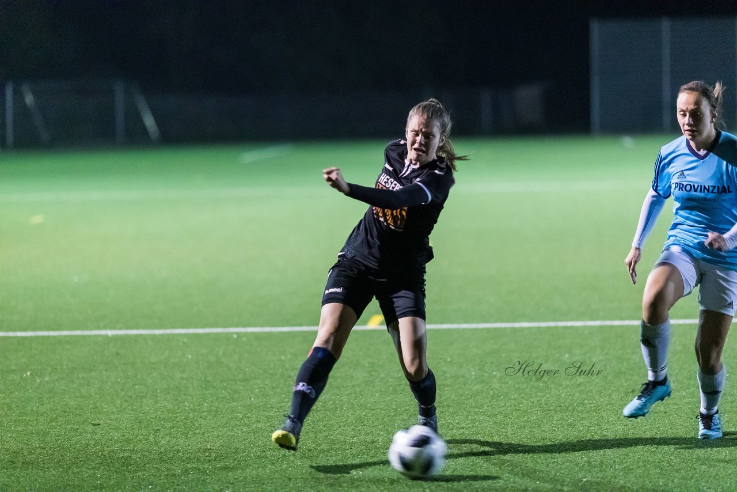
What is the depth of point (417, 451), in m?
9.187
